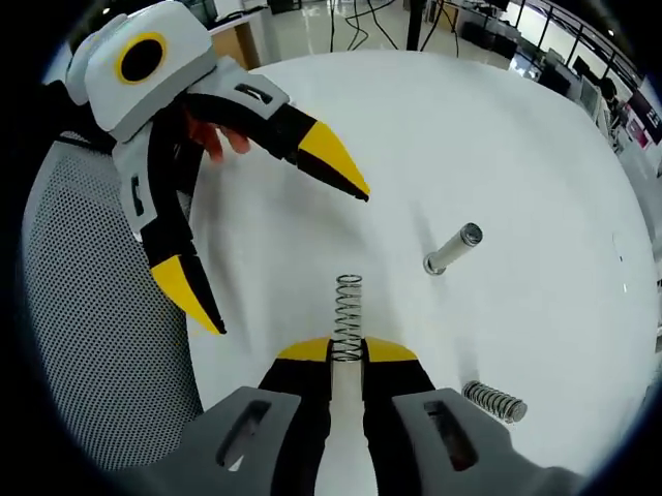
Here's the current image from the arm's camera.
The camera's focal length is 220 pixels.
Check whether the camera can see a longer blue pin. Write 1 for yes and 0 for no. 0
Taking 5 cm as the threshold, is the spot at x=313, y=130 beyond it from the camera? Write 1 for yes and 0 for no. 1
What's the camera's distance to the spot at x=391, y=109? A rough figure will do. about 21 cm
